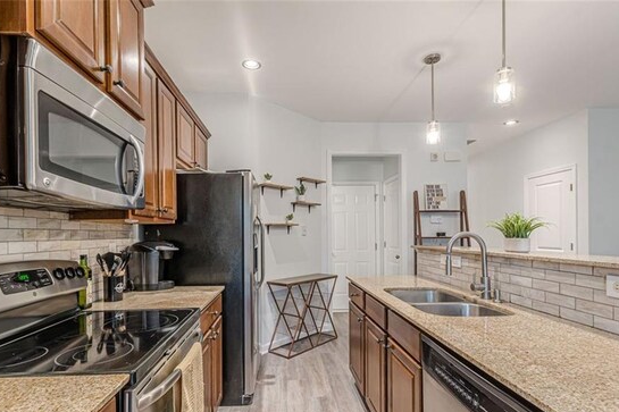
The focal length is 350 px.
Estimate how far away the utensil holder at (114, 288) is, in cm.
197.2
